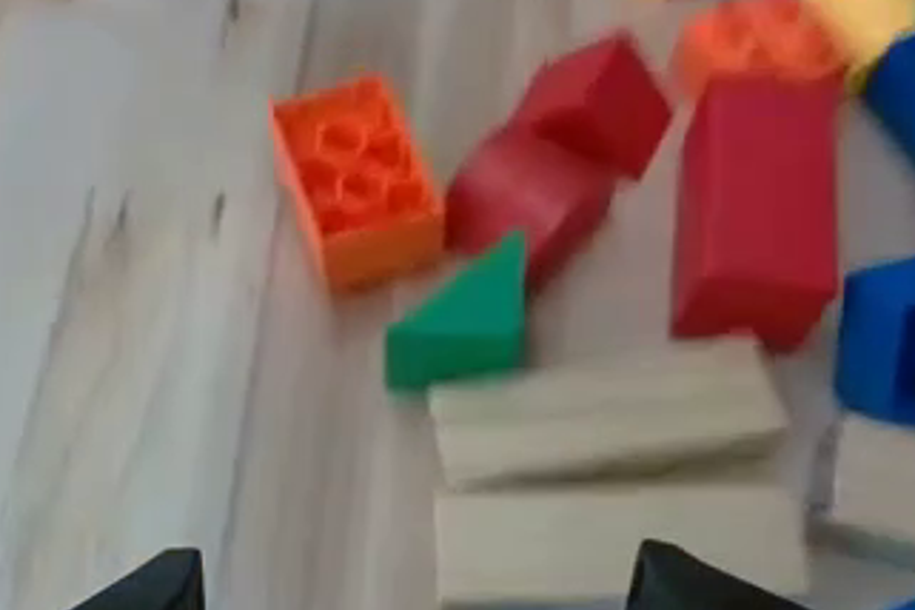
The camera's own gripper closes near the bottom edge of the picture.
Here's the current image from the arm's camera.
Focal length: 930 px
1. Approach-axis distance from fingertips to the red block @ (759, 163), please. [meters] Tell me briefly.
0.121 metres forward.
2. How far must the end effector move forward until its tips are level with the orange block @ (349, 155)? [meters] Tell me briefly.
The orange block @ (349, 155) is 0.142 metres ahead.
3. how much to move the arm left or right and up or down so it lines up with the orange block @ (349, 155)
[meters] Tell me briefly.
Move the gripper 0.005 metres left and 0.042 metres up.
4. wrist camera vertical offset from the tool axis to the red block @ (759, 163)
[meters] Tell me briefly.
I'd say 0.042 metres up.
